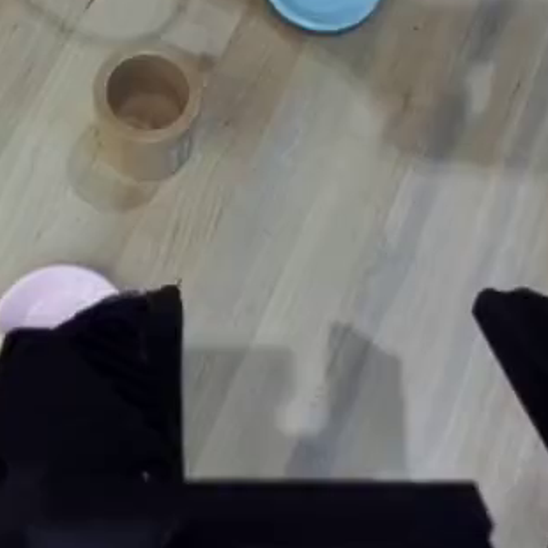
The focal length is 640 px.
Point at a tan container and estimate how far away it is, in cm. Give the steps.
Position in the image: (147, 80)
Edge pixels: (148, 46), (148, 179)
Apparent size = 179 - 46 = 133 px
Actual size ≈ 7.5 cm
Distance from the camera = focal length · actual size / apparent size = 640 · 7.5 / 133 = 36.1 cm
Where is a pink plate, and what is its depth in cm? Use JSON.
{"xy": [57, 290], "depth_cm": 36.2}
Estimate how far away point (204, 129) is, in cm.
39.8
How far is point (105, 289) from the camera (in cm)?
36.0
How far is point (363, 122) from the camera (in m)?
0.406
